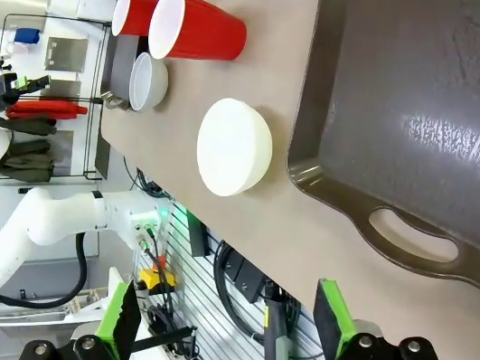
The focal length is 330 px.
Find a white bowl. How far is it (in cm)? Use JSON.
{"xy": [234, 147], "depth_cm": 36.1}
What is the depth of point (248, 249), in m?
0.43
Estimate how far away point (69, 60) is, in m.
3.16
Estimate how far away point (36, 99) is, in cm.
316.2
